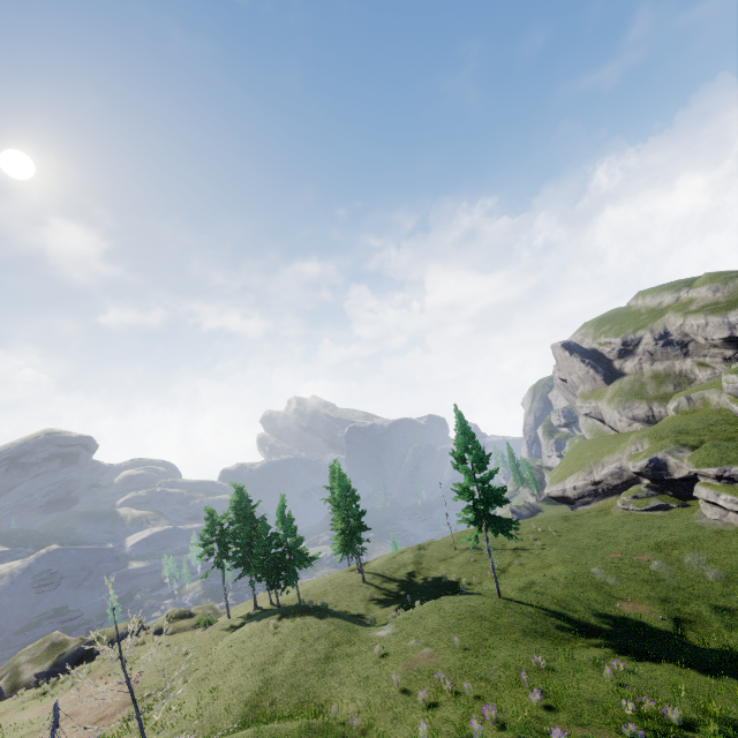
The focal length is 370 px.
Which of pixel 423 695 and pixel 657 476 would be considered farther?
pixel 657 476

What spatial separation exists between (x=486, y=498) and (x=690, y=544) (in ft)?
64.0

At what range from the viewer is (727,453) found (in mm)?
35906

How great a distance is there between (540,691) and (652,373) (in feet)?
208

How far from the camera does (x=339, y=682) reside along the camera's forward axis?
21.8 meters

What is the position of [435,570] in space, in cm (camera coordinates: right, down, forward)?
(742, 2251, 4128)

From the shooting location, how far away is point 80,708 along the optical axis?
29.3m

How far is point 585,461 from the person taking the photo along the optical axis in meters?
54.9

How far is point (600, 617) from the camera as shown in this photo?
25.7 meters

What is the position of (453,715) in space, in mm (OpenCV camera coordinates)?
(3948, 16140, 17188)

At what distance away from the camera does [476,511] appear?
1168 inches

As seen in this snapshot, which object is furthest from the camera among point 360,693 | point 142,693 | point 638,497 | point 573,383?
point 573,383

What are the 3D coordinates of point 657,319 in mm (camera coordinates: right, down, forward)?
(50687, -8600, 64750)

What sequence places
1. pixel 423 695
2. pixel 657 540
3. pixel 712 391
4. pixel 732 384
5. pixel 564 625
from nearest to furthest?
pixel 423 695
pixel 564 625
pixel 657 540
pixel 732 384
pixel 712 391

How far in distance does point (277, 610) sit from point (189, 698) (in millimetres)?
11115

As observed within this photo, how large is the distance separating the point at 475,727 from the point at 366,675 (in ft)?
27.5

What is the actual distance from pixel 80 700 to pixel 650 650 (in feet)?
143

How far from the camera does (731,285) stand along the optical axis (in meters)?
57.9

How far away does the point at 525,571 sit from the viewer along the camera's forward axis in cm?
3534

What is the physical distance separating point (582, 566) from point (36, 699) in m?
56.4

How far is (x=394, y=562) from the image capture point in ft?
149

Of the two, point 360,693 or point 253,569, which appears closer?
point 360,693

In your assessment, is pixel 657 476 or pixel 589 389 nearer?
pixel 657 476
